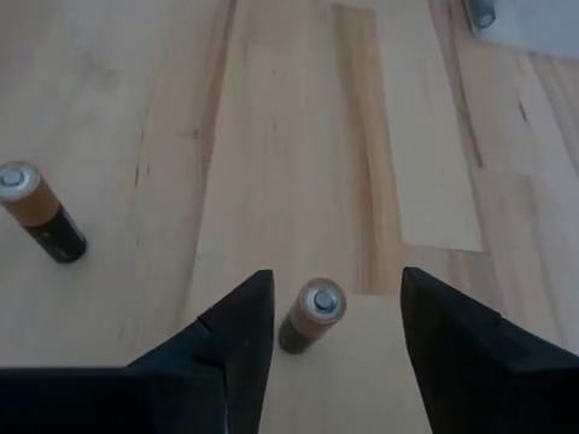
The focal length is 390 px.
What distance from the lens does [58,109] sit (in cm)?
18.7

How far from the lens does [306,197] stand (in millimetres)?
186

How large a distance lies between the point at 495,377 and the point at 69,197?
0.168 meters

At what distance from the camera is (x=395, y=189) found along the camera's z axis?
0.197 metres

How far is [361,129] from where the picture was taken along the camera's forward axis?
0.212 m

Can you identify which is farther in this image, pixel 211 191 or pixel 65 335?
pixel 211 191

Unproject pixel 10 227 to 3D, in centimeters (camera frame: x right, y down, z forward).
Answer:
(-11.2, 0.4, 15.6)

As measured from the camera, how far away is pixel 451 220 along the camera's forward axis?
193 mm

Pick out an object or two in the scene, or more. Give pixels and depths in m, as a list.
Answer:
- worktop (302, 144): 0.201 m
- upright battery (311, 315): 0.110 m

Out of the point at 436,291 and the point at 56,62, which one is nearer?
the point at 436,291

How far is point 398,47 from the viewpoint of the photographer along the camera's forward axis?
0.827 ft

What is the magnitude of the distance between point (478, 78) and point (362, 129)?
0.325ft

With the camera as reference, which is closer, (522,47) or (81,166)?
(81,166)

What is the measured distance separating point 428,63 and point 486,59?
0.046 m

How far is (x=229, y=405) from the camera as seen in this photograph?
6.3 centimetres

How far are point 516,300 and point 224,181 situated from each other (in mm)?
145

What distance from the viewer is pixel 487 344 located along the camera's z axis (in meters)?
0.064

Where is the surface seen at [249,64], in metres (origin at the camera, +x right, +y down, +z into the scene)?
(-0.023, -0.086, 0.223)
